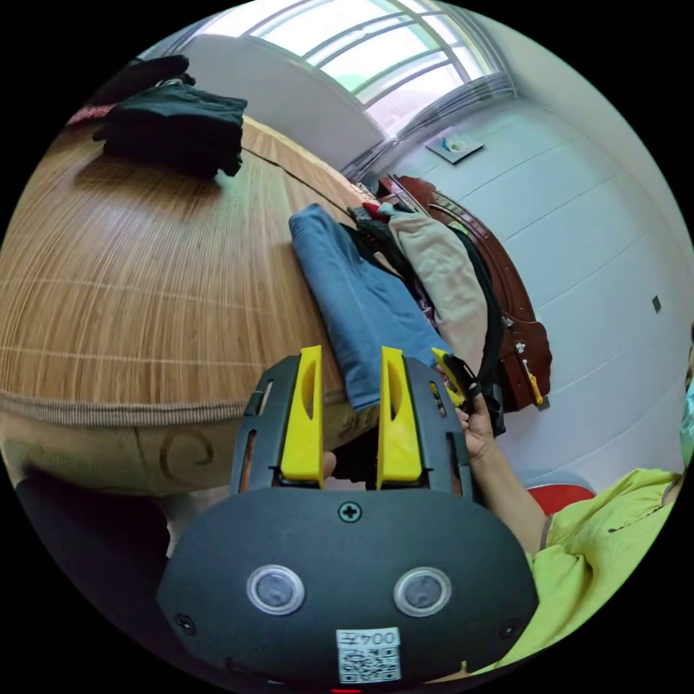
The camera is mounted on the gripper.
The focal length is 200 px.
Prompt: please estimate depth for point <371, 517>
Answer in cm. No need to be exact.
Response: about 4 cm

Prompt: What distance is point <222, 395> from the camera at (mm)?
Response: about 174 mm

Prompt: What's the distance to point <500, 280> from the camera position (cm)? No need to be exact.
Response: about 139 cm

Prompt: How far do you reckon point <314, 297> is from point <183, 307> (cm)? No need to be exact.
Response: about 22 cm

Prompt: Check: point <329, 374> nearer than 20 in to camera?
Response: yes

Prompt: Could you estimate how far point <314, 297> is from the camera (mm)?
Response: about 354 mm

